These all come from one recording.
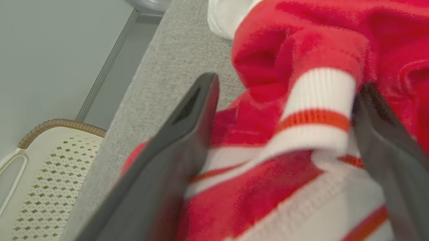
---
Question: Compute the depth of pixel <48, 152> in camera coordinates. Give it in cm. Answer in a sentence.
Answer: Along the camera's viewing axis, pixel <48, 152> is 60.5 cm out.

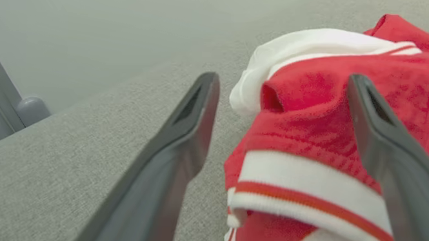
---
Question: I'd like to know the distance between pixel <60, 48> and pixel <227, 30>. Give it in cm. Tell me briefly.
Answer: Straight-line distance, pixel <60, 48> to pixel <227, 30>: 38.6 cm.

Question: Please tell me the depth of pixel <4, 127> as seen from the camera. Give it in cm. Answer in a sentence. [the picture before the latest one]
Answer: The z-distance from the camera to pixel <4, 127> is 53.6 cm.

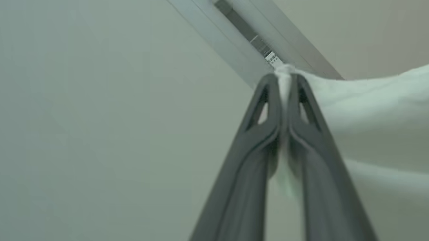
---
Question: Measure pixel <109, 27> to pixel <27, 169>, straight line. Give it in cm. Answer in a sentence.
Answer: As the crow flies, pixel <109, 27> to pixel <27, 169> is 15.8 cm.

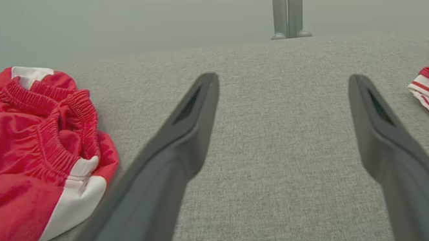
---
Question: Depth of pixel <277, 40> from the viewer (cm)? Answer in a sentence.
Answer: Seen from the camera, pixel <277, 40> lies at a depth of 45.1 cm.

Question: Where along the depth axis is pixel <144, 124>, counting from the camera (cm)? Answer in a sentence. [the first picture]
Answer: From the lens, pixel <144, 124> is about 18.1 cm away.

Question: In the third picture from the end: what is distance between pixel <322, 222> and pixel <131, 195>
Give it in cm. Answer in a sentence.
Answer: From pixel <322, 222> to pixel <131, 195> it is 5.8 cm.

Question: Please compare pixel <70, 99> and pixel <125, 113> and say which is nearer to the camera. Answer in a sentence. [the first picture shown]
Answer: In the comparison between pixel <70, 99> and pixel <125, 113>, the closer to the camera is pixel <125, 113>.

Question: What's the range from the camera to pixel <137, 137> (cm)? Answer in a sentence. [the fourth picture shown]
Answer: The depth of pixel <137, 137> is 31.8 cm.

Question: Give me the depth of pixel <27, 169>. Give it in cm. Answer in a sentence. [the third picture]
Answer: From the look of it, pixel <27, 169> is 34.7 cm from the camera.

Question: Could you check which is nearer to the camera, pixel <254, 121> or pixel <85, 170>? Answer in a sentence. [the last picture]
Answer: Looking at pixel <254, 121> and pixel <85, 170>, the camera sits closer to pixel <85, 170>.

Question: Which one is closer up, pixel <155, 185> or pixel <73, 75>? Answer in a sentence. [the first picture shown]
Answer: For pixel <155, 185> versus pixel <73, 75>, closer to the camera is pixel <155, 185>.

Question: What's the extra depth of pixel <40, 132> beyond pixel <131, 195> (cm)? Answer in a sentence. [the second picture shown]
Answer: Pixel <40, 132> is more remote from the camera than pixel <131, 195> by 25.3 cm.

